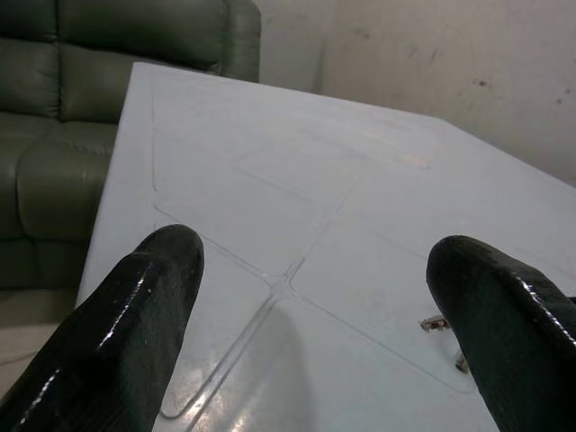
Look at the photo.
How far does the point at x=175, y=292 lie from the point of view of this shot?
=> 3.2 in
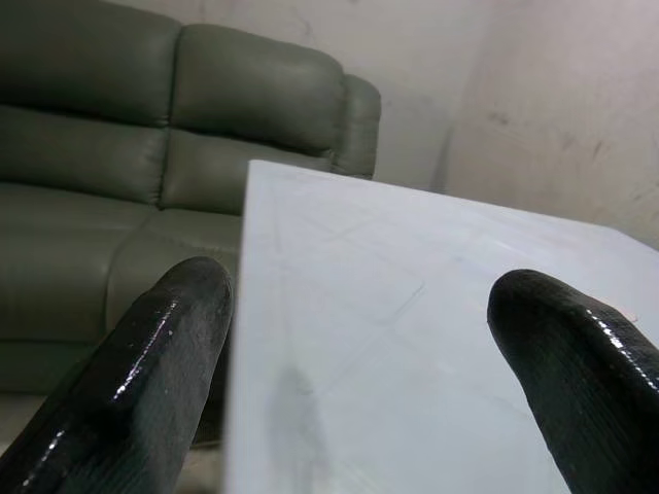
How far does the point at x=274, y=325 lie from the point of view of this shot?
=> 10.5 in
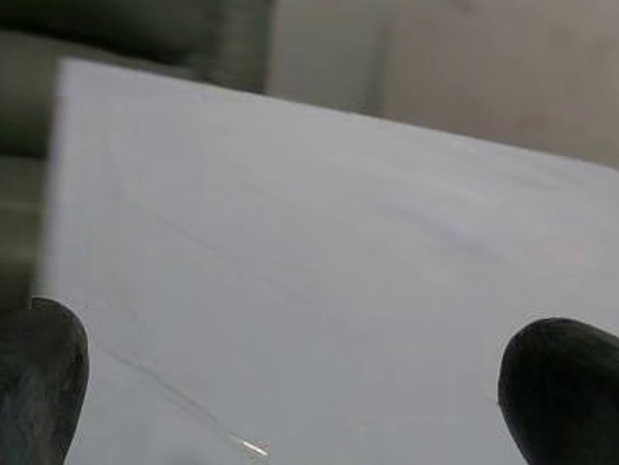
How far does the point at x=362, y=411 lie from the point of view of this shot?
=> 10.1 in
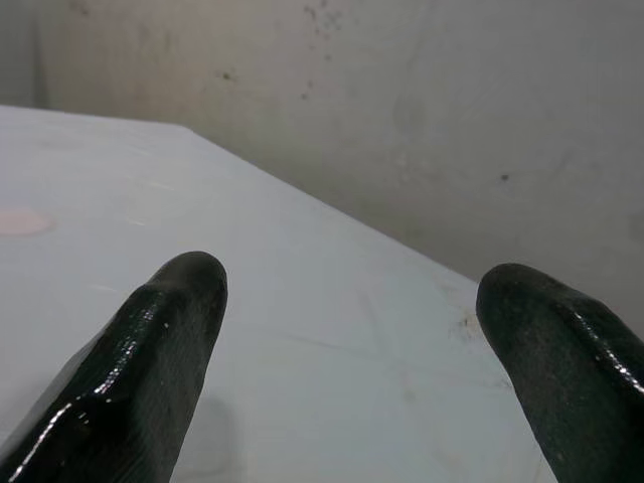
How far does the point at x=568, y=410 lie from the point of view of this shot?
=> 2.8 in
